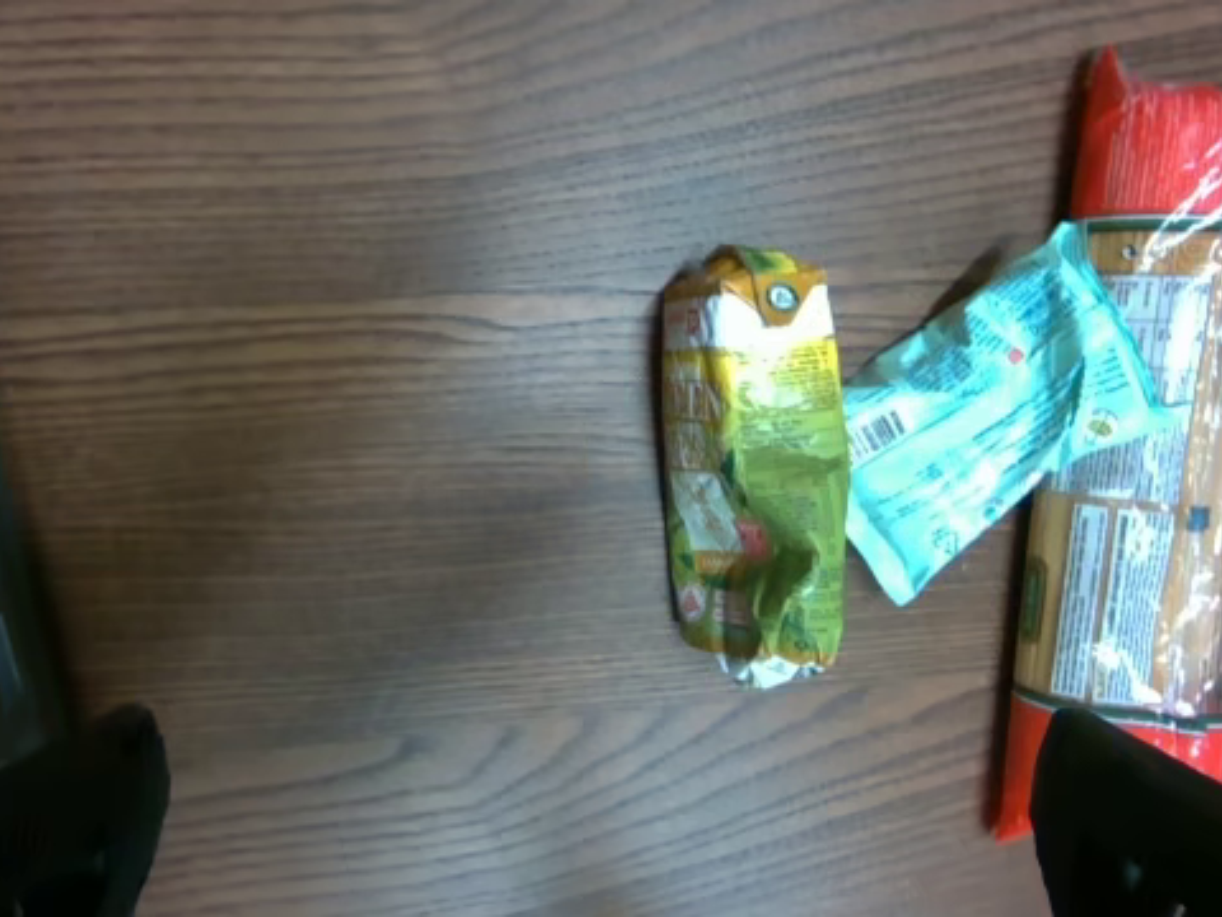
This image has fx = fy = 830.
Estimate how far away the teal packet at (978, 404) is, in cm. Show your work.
Actual size ≈ 6.9 cm
Opposite edges: (924, 325), (1034, 484)
Size in the image = √((1034 - 924)² + (484 - 325)²) = 193 px
Distance = focal length · actual size / size in the image = 830 · 6.9 / 193 = 29.7 cm
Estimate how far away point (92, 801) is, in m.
0.082
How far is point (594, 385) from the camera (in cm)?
30.3
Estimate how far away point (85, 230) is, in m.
0.273
